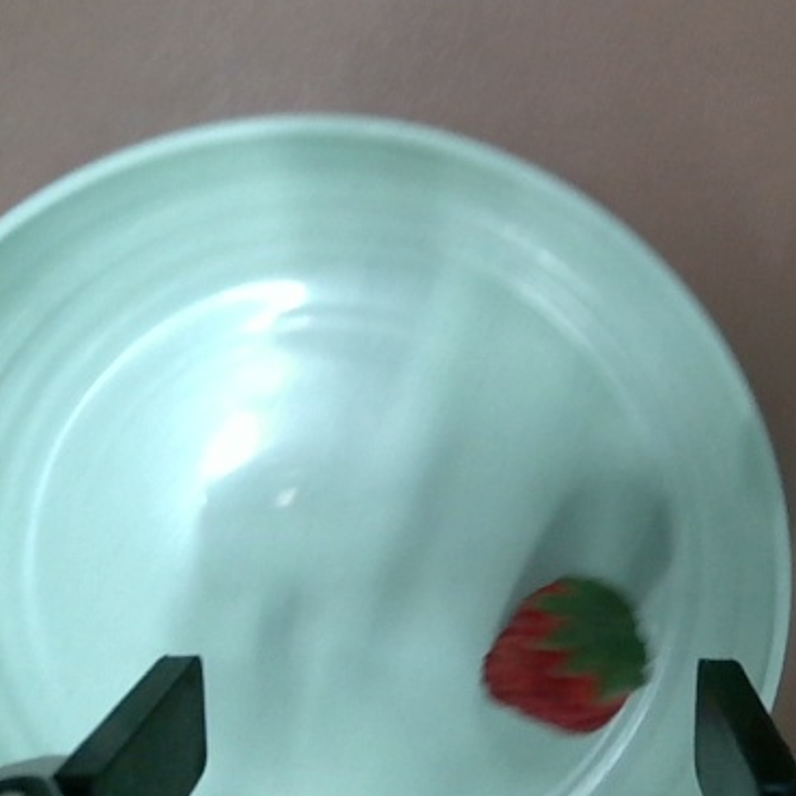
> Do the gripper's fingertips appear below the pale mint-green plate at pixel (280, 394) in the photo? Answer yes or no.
yes
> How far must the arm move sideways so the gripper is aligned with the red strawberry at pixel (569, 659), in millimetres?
24 mm to the right
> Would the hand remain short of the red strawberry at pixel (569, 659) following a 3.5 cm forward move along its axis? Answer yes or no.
no
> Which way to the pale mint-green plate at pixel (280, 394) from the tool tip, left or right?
left
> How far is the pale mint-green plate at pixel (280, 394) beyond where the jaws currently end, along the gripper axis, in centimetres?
about 2.5 cm
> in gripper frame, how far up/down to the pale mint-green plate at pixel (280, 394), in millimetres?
53 mm up
